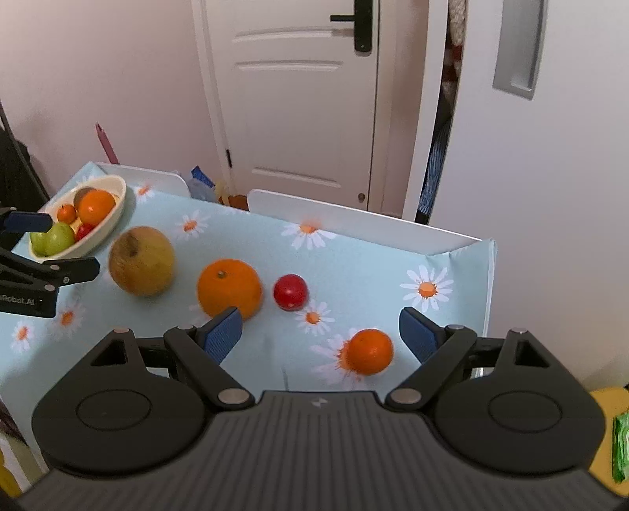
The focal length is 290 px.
Would the claim 'the tangerine @ (97,203) sits to the left of the black handle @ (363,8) from the camera's view' be a mistake? no
To move the large orange @ (228,282) onto the spot of the black handle by the shortest path, which way does it go in the image, left or right? right
Would it be false to say the tangerine @ (97,203) is to the right of the large orange @ (228,282) from the camera's view? yes
